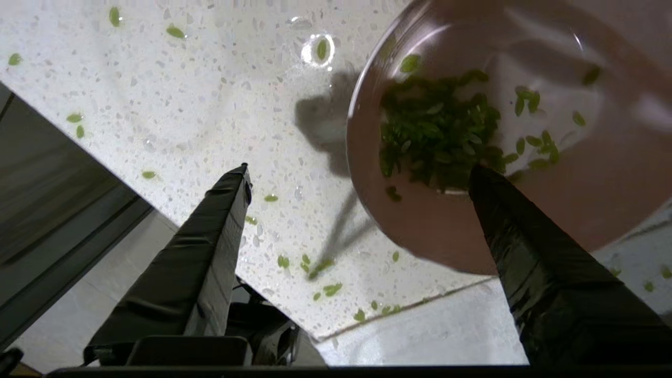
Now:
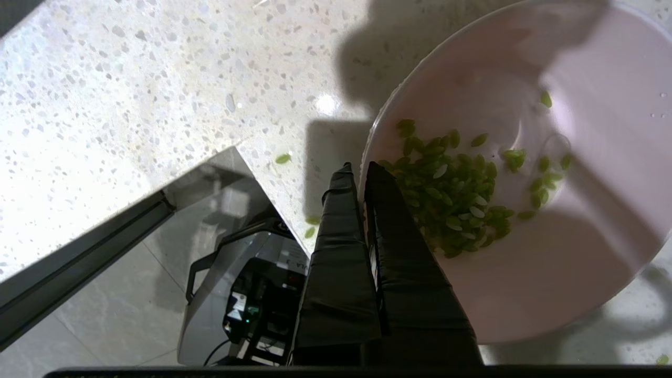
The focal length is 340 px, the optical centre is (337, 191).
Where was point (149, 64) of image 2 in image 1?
out of view
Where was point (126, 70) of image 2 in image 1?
out of view
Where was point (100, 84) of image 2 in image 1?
out of view
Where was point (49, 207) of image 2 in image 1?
out of view
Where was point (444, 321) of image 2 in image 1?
on the gripper
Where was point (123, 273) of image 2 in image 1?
[150, 252]
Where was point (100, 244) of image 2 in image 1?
[104, 225]
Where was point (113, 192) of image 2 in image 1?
out of view
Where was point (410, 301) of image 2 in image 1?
on the gripper
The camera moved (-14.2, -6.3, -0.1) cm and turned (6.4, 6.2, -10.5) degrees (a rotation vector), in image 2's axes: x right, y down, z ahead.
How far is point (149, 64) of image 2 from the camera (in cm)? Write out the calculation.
Same point in image 1: out of view, so can't triangulate
Depth by eye ~ 15.3 cm
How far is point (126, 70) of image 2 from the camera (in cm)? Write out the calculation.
Same point in image 1: out of view, so can't triangulate
Depth by eye ~ 15.5 cm
